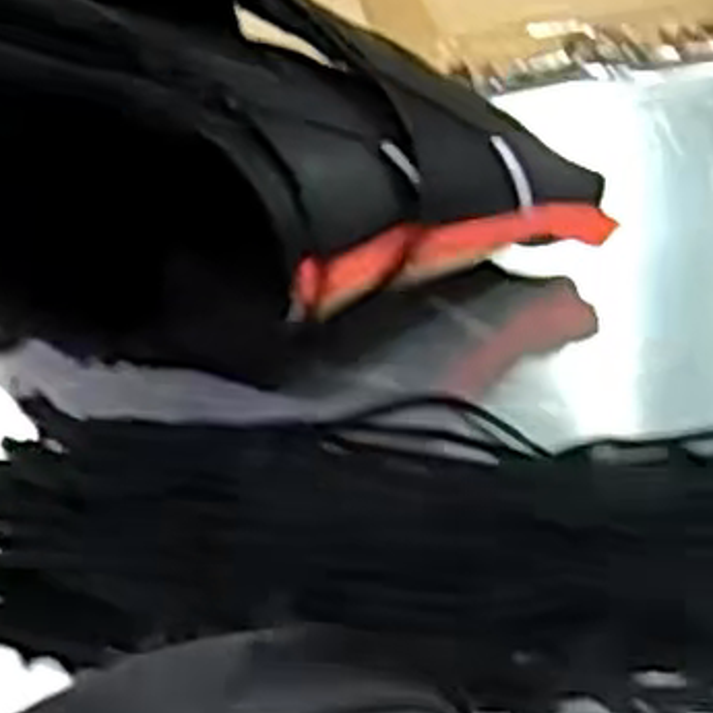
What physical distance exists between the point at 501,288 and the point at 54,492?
0.652 feet

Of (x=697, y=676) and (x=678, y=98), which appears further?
(x=678, y=98)

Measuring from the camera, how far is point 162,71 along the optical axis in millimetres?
486

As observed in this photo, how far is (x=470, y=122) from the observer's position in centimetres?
53.3

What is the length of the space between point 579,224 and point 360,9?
183mm

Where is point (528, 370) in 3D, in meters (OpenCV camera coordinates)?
(0.068, 0.006, 0.556)

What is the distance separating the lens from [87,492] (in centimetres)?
50.5

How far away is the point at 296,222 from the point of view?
1.583 ft

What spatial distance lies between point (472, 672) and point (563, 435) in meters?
0.105

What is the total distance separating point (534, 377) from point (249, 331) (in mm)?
113

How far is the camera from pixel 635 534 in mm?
492

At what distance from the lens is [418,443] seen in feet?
1.730

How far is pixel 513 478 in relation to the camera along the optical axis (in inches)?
20.14

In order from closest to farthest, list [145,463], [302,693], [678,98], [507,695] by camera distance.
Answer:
[302,693] → [507,695] → [145,463] → [678,98]

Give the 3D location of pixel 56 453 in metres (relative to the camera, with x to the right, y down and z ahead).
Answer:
(-0.109, 0.035, 0.517)

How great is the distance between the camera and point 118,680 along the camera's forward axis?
0.378 metres

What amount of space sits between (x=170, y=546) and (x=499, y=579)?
11.3 cm

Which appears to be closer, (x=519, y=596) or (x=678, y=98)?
(x=519, y=596)

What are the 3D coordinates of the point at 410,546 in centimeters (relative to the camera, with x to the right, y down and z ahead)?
(1.9, 6.6, 49.3)

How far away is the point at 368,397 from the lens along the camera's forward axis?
0.547m

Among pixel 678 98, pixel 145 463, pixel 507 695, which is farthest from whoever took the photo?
pixel 678 98

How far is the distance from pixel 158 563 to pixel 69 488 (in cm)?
4.7

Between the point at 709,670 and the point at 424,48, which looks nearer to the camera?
the point at 709,670
